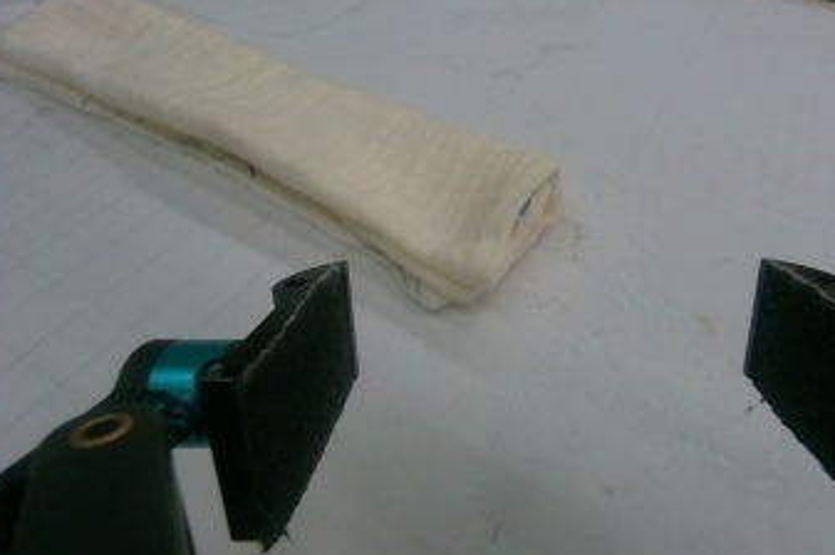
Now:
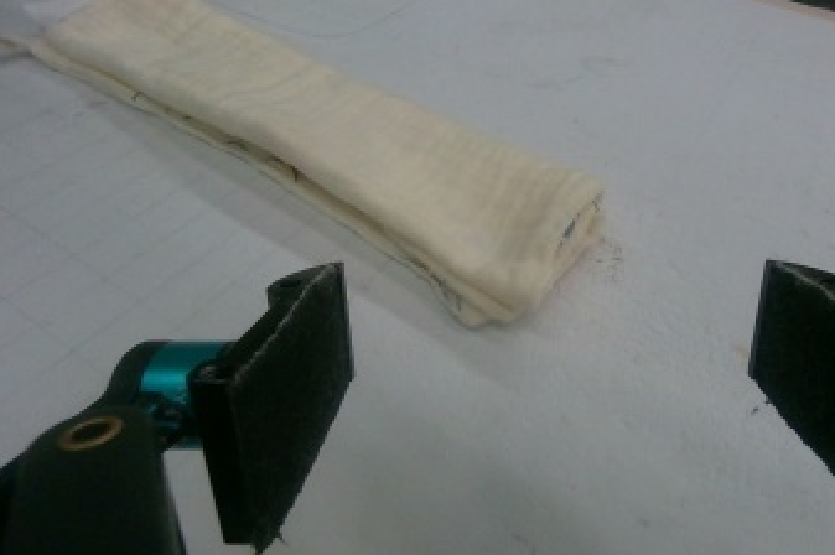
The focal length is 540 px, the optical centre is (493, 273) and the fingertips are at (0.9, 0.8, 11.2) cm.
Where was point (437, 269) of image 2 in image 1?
[395, 254]
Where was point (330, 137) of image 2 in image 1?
[284, 130]
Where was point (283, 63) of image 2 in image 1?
[236, 61]
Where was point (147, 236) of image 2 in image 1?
[99, 239]
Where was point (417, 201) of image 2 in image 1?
[373, 189]
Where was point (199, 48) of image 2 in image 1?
[149, 49]
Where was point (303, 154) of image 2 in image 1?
[256, 148]
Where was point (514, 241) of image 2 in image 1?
[470, 222]
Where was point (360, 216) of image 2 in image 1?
[318, 209]
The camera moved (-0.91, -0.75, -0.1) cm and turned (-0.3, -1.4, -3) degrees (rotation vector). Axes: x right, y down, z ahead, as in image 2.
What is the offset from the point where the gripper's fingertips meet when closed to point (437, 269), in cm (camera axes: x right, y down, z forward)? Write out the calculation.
Same point in image 1: (395, 254)
Lens distortion: small
Without the rotation = (395, 254) rotated by (0.3, 1.4, 3) degrees = (410, 247)
Parallax in x = 410 - 437 = -27 px
Pixels from centre = 410 - 493 = -83 px
Depth = (focal length · move right - pixels from centre · move ahead) / parallax = (540 · (-0.91) - (-83) · (-0.1)) / (-27) = (-491.4 - 8.3) / (-27) = -499.7 / (-27) = 18.5 cm
Right of the camera = (x - centre x) · depth / focal length = (437 - 493) · 18.5 / 540 = -1.9 cm
Down from the camera = (y - centre y) · depth / focal length = (269 - 273) · 18.5 / 540 = -0.1 cm
From the fingertips = (right, down, depth) - fingertips = (-1.9, -0.1, 18.5) - (0.9, 0.8, 11.2) = (-2.8, -0.9, 7.3) cm
Between the fingers? no
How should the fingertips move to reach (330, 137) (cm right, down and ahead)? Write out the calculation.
Same point in image 1: (284, 130)
Lens distortion: small
Without the rotation = (284, 130) rotated by (0.3, 1.4, 3) degrees = (306, 118)
Parallax in x = 306 - 330 = -24 px
Pixels from centre = 306 - 493 = -187 px
Depth = (focal length · move right - pixels from centre · move ahead) / parallax = (540 · (-0.91) - (-187) · (-0.1)) / (-24) = (-491.4 - 18.7) / (-24) = -510.1 / (-24) = 21.3 cm
Right of the camera = (x - centre x) · depth / focal length = (330 - 493) · 21.3 / 540 = -6.4 cm
Down from the camera = (y - centre y) · depth / focal length = (137 - 273) · 21.3 / 540 = -5.4 cm
From the fingertips = (right, down, depth) - fingertips = (-6.4, -5.4, 21.3) - (0.9, 0.8, 11.2) = (-7.3, -6.2, 10.1) cm
Between the fingers? no
